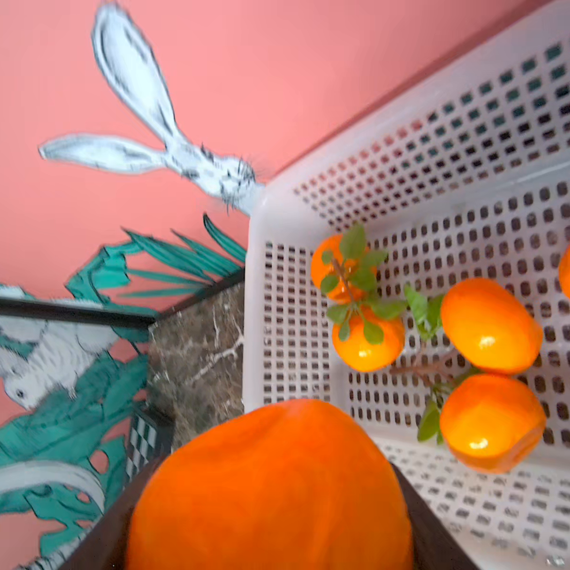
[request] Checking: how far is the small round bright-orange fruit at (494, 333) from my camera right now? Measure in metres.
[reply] Roughly 0.196 metres.
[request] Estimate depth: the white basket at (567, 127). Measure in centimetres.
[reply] The camera is 20.8 centimetres from the white basket at (567, 127).
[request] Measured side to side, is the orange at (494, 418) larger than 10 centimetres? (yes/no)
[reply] No
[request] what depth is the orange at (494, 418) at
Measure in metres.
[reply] I'd say 0.187 metres.
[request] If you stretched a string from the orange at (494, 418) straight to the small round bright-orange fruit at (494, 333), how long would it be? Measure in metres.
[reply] Just about 0.047 metres.
